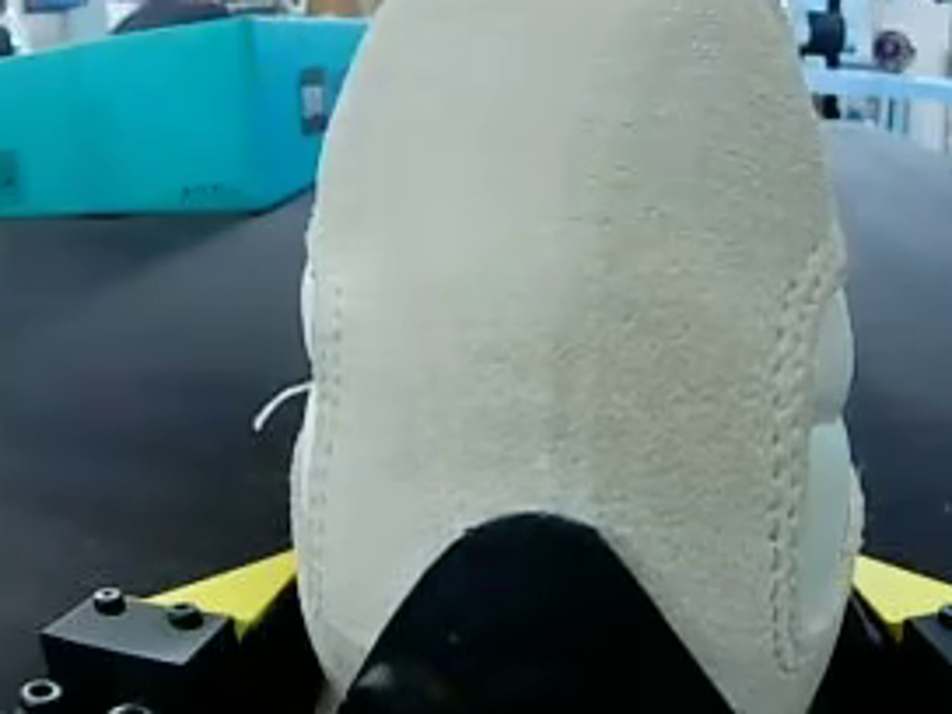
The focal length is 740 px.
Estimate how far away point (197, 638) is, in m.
0.07
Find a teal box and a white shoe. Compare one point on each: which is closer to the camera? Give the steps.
Teal box: at (187, 117), depth ≈ 47.2 cm
White shoe: at (575, 257), depth ≈ 7.2 cm
Compare the depths: 7.2 < 47.2
Closer: white shoe
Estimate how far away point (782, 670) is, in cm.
6.8
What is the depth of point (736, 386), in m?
0.07
